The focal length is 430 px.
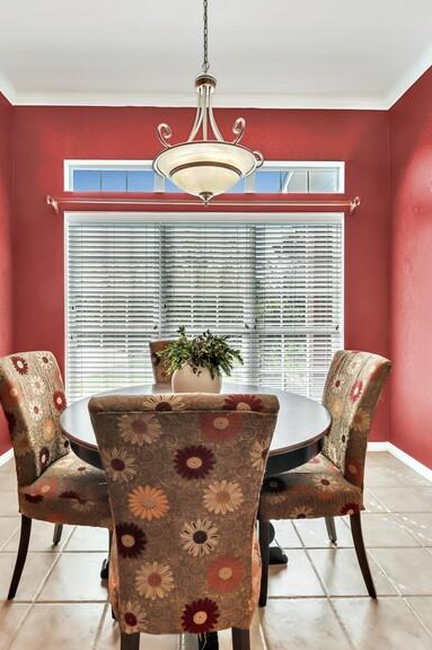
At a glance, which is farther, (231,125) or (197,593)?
(231,125)

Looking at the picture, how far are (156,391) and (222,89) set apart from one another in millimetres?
2416

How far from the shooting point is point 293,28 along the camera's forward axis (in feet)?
8.57

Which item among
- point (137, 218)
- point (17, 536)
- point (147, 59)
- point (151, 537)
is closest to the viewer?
point (151, 537)

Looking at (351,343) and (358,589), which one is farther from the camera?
(351,343)

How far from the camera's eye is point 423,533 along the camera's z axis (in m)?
2.27

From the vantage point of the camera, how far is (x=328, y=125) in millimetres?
3444

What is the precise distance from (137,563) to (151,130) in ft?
10.3

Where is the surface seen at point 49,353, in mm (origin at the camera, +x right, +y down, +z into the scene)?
(-825, 140, 2096)

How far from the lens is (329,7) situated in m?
2.45

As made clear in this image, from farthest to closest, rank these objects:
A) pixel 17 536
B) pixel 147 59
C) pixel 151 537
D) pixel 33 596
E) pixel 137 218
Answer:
pixel 137 218 > pixel 147 59 > pixel 17 536 > pixel 33 596 > pixel 151 537

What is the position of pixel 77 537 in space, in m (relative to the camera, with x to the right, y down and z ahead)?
(-0.70, 1.07, 2.17)

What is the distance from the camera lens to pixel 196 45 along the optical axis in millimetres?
2729

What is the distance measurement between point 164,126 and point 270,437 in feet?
5.60

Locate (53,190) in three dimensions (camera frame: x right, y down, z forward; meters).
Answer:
(-1.29, -1.07, 3.33)

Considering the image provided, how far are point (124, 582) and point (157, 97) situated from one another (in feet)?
10.8

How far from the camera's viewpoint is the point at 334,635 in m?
1.55

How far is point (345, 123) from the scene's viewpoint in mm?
3454

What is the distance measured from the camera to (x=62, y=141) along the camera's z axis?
10.9 ft

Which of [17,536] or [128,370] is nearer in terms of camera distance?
[17,536]

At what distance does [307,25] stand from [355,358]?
81.0 inches

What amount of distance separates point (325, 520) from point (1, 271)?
268 cm

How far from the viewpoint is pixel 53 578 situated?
6.00 feet
